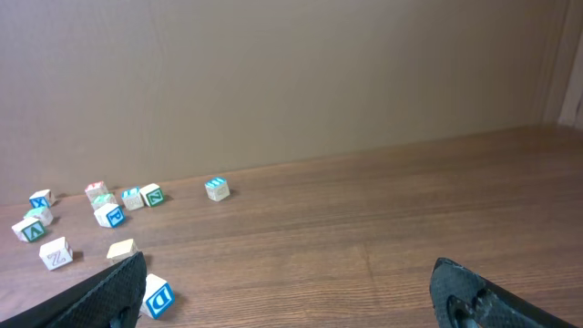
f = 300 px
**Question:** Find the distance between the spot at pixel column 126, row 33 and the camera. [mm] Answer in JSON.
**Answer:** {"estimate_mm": 528}

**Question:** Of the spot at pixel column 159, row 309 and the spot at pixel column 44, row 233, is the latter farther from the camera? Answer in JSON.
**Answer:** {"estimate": true}

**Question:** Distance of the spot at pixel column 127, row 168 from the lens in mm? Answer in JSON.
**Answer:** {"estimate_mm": 638}

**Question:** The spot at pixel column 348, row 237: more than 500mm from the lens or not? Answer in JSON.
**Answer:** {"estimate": false}

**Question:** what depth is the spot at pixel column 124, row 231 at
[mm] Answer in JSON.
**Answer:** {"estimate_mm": 483}

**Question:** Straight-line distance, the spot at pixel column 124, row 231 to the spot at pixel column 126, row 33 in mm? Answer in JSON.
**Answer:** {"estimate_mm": 351}

